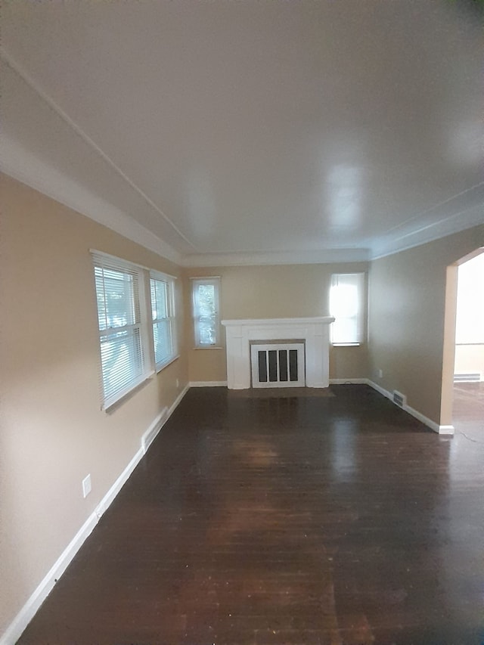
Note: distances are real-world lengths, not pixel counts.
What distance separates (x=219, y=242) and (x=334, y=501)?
10.5ft

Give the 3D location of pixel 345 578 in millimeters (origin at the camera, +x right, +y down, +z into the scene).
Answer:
(582, 1430, 1511)

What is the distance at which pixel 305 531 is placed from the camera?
1817 millimetres

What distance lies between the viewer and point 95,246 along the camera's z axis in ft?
6.84

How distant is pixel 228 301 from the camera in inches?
195

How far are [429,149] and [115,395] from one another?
285cm

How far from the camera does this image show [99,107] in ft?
3.69

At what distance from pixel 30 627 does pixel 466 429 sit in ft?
13.5

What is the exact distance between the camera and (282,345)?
15.9 feet

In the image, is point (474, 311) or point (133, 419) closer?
point (133, 419)

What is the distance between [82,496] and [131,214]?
2.26 m

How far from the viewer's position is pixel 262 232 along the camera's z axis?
130 inches

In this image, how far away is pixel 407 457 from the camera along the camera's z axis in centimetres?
263

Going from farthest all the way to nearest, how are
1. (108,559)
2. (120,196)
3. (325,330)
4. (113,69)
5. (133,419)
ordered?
(325,330), (133,419), (120,196), (108,559), (113,69)

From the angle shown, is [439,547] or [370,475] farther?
[370,475]

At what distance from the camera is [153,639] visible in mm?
1248

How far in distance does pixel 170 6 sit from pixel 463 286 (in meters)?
5.70

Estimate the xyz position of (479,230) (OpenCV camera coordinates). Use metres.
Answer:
(2.20, -0.86, 2.51)

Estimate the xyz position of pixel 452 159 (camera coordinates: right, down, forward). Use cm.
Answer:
(128, -99, 164)

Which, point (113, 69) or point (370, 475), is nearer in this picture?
point (113, 69)

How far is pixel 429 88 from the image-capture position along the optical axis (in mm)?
1074

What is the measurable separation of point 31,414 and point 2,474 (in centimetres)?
27

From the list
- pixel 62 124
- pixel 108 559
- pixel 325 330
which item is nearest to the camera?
pixel 62 124
